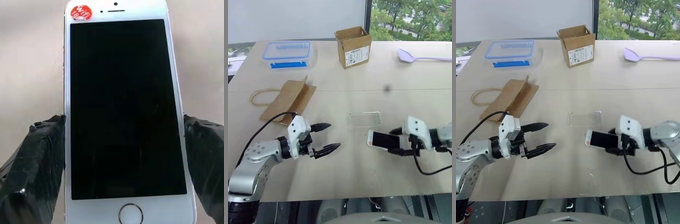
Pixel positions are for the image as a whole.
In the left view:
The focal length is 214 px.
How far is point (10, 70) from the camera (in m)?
0.142
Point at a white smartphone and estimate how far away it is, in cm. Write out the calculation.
Position in the image: (123, 114)
Endpoints: (65, 119), (182, 113)
Size in the image = sqrt((182 - 65)^2 + (119 - 113)^2) = 117 px
Physical size ≈ 5.4 cm
Depth = focal length * physical size / size in the image = 214 * 5.4 / 117 = 9.9 cm
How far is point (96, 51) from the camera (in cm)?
11.0
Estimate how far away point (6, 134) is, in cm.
12.6
